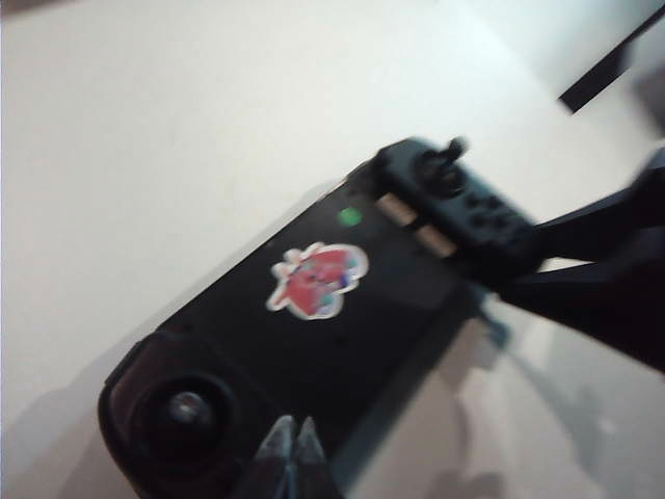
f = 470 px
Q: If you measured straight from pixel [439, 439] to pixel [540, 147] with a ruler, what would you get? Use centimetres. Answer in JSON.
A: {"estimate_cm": 24.7}
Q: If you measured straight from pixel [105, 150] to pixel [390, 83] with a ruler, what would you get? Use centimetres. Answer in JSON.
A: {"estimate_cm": 19.0}
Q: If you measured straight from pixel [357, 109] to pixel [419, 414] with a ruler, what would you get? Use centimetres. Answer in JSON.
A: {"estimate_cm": 18.5}
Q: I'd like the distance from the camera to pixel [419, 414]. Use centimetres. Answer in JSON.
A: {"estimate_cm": 23.0}
